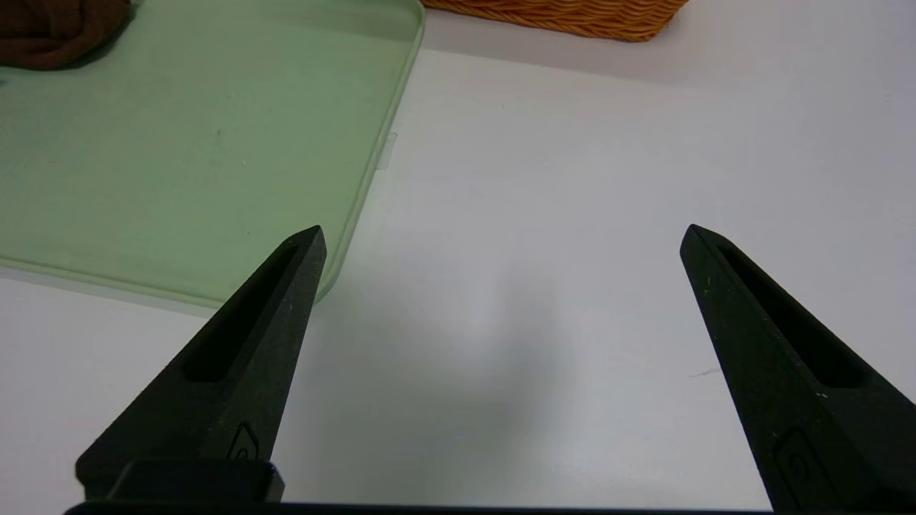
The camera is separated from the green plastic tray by 28.5 cm.
